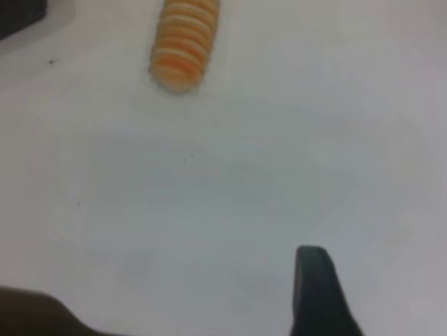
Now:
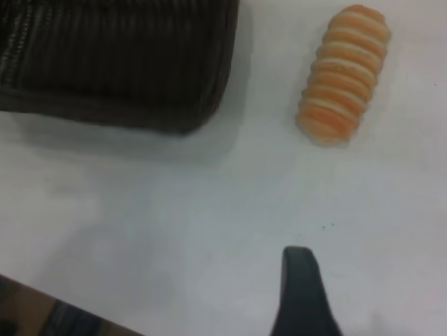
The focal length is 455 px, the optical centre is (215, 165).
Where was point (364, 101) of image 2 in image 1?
[207, 51]
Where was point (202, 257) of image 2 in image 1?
[75, 205]
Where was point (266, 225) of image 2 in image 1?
[135, 167]
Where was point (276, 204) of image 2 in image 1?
[142, 147]
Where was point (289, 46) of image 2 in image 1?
[136, 16]
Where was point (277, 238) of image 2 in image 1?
[147, 176]
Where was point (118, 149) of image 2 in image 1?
out of view
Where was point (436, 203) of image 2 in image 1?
[276, 127]
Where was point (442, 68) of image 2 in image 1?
[265, 25]
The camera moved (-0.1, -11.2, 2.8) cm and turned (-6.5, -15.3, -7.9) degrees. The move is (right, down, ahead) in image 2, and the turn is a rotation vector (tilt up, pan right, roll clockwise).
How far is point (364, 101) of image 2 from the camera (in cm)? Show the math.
Same point in image 1: (207, 51)
Lens distortion: small
With the camera's turn undone = (207, 51) rotated by (6.5, 15.3, 7.9) degrees = (354, -3)
Disparity in y = -3 - 101 = -104 px
Pixels from centre = -3 - 165 = -168 px
Depth = (focal length * move down - pixels from centre * move ahead) / disparity = (455 * (-11.2) - (-168) * 2.8) / (-104) = (-5096 - (-470.4)) / (-104) = -4625.6 / (-104) = 44.5 cm
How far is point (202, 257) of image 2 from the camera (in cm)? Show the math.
Same point in image 1: (75, 205)
Lens distortion: small
With the camera's turn undone = (75, 205) rotated by (6.5, 15.3, 7.9) degrees = (200, 142)
Disparity in y = 142 - 257 = -115 px
Pixels from centre = 142 - 165 = -23 px
Depth = (focal length * move down - pixels from centre * move ahead) / disparity = (455 * (-11.2) - (-23) * 2.8) / (-115) = (-5096 - (-64.4)) / (-115) = -5031.6 / (-115) = 43.8 cm
